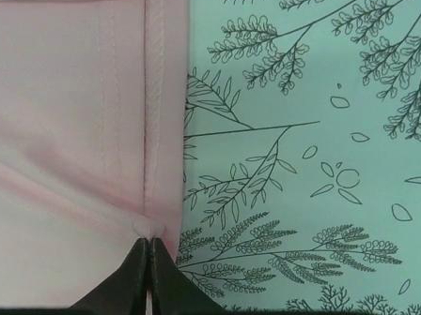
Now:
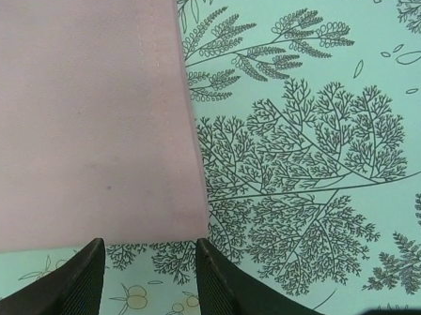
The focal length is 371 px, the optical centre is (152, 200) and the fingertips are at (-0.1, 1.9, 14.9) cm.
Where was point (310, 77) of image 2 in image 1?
[350, 286]
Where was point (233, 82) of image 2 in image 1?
[268, 279]
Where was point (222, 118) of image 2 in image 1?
[253, 309]
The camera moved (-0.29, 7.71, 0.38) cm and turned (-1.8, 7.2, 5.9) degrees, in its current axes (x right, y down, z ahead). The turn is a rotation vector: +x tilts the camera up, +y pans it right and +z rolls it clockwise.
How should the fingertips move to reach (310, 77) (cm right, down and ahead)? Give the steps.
Match in image 1: (350, 286)
Lens distortion: small
Without the rotation = (350, 286) rotated by (1.8, -7.2, -5.9) degrees = (299, 252)
Disparity in y = 252 - 77 = 175 px
Pixels from centre = 252 - 200 = 52 px
Depth = (focal length * move down - pixels from centre * move ahead) / disparity = (371 * 7.71 - 52 * 0.38) / 175 = (2860.41 - 19.76) / 175 = 2840.65 / 175 = 16.2 cm
Right of the camera = (x - centre x) * depth / focal length = (310 - 152) * 16.2 / 371 = 6.9 cm
Down from the camera = (y - centre y) * depth / focal length = (77 - 200) * 16.2 / 371 = -5.4 cm
From the fingertips = (right, down, depth) - fingertips = (6.9, -5.4, 16.2) - (-0.1, 1.9, 14.9) = (7.0, -7.3, 1.3) cm
Between the fingers? no
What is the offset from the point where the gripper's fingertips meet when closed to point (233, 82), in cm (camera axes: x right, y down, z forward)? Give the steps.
Match in image 1: (268, 279)
Lens distortion: small
Without the rotation = (268, 279) rotated by (1.8, -7.2, -5.9) degrees = (225, 255)
Disparity in y = 255 - 82 = 173 px
Pixels from centre = 255 - 200 = 55 px
Depth = (focal length * move down - pixels from centre * move ahead) / disparity = (371 * 7.71 - 55 * 0.38) / 173 = (2860.41 - 20.9) / 173 = 2839.51 / 173 = 16.4 cm
Right of the camera = (x - centre x) * depth / focal length = (233 - 152) * 16.4 / 371 = 3.6 cm
Down from the camera = (y - centre y) * depth / focal length = (82 - 200) * 16.4 / 371 = -5.2 cm
From the fingertips = (right, down, depth) - fingertips = (3.6, -5.2, 16.4) - (-0.1, 1.9, 14.9) = (3.7, -7.1, 1.5) cm
Between the fingers? no
